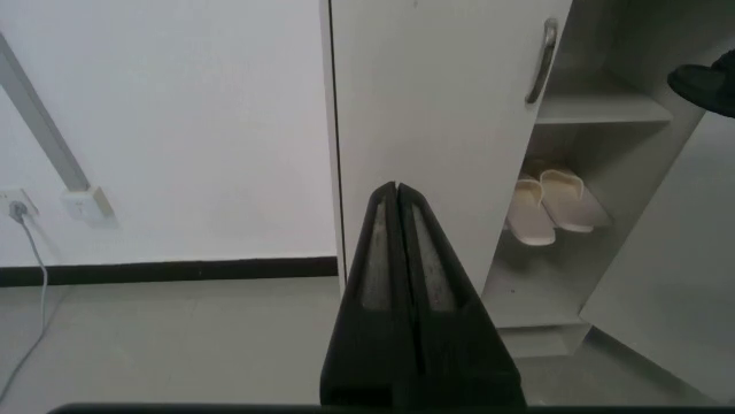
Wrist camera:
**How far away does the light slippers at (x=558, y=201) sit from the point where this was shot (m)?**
That's 0.636 meters.

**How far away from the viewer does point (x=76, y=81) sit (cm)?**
Roughly 61.6 centimeters.

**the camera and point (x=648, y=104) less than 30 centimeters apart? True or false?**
False

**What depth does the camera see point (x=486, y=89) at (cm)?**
Close to 39.7 centimeters.

